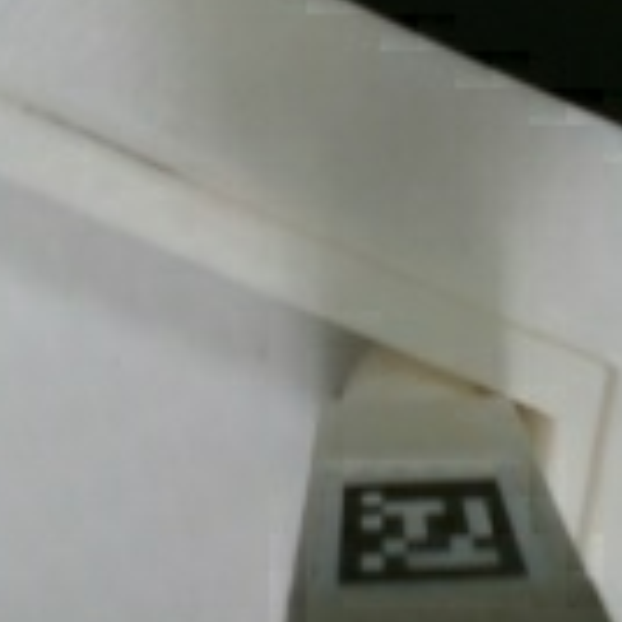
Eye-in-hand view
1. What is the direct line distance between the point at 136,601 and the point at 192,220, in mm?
~57 mm.
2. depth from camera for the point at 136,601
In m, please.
~0.151 m.
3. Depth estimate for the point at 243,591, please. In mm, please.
~149 mm.
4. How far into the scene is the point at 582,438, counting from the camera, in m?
~0.112 m.
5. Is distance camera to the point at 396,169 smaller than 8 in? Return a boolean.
True
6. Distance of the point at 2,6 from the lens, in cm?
~11.5 cm.
